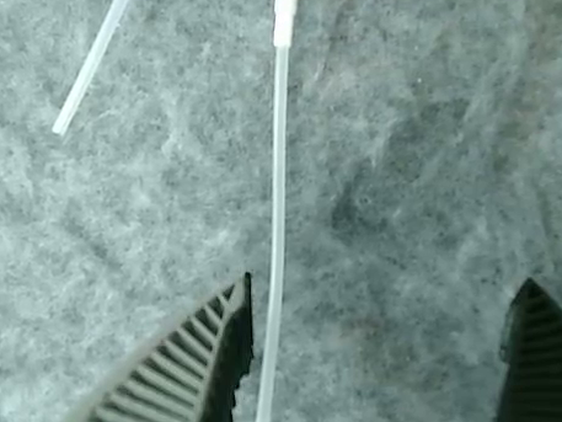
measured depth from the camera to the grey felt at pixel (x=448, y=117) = 12.6 centimetres
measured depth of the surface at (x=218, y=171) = 13.6 centimetres
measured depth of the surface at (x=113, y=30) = 14.4 centimetres
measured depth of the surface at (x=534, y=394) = 8.5 centimetres
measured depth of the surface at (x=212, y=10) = 13.9 centimetres
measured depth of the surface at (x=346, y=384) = 12.8 centimetres
